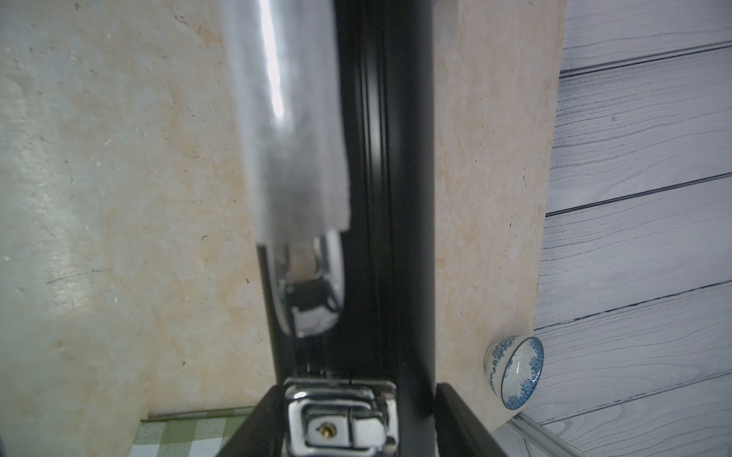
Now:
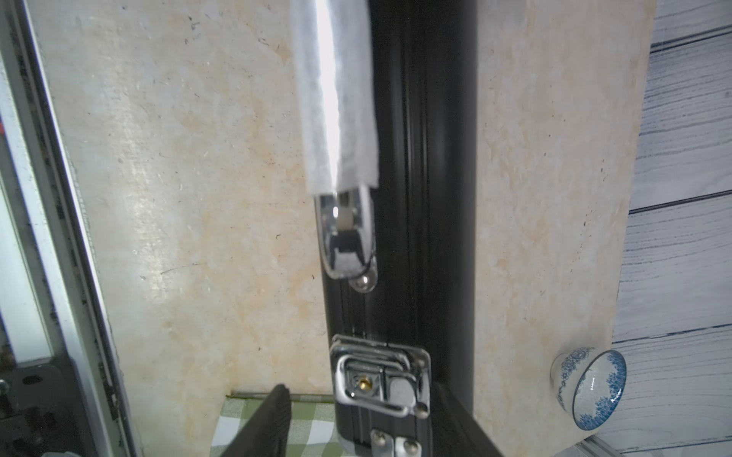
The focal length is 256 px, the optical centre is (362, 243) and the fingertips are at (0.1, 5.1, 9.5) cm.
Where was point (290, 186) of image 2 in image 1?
[218, 182]
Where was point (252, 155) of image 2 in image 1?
[170, 146]
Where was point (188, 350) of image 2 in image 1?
[88, 373]
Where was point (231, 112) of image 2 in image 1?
[141, 95]
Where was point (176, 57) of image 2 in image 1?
[63, 23]
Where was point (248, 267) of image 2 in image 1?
[167, 272]
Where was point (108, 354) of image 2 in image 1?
out of view
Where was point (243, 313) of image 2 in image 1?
[162, 324]
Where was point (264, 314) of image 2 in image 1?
[188, 324]
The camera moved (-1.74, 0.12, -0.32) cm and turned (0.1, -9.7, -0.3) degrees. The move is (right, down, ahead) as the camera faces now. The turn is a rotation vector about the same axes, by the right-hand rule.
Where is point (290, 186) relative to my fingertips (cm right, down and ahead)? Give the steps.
In image 1: (218, 182)
Lens distortion: small
Corrected for the turn = (218, 182) rotated by (-0.1, 9.7, 0.3) degrees = (271, 186)
Shift in x = 271 - 290 = -19 px
Pixels from centre = 271 - 362 = -91 px
Depth = (focal length * move right - pixels from centre * move ahead) / shift = (256 * (-1.74) - (-91) * (-0.32)) / (-19) = (-445.44 - 29.12) / (-19) = -474.56 / (-19) = 25.0 cm
Right of the camera ~ -7.0 cm
Down from the camera ~ -5.2 cm
Offset = (right, down, depth) - fingertips = (-7.0, -5.2, 25.0) - (0.1, 5.1, 9.5) = (-7.1, -10.3, 15.5) cm
Between the fingers? no
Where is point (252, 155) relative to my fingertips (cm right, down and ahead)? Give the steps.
In image 1: (170, 146)
Lens distortion: small
Corrected for the turn = (170, 146) rotated by (-0.1, 9.7, 0.3) degrees = (231, 155)
Shift in x = 231 - 252 = -21 px
Pixels from centre = 231 - 362 = -131 px
Depth = (focal length * move right - pixels from centre * move ahead) / shift = (256 * (-1.74) - (-131) * (-0.32)) / (-21) = (-445.44 - 41.92) / (-21) = -487.36 / (-21) = 23.2 cm
Right of the camera ~ -9.9 cm
Down from the camera ~ -7.5 cm
Offset = (right, down, depth) - fingertips = (-9.9, -7.5, 23.2) - (0.1, 5.1, 9.5) = (-10.0, -12.6, 13.7) cm
Between the fingers? no
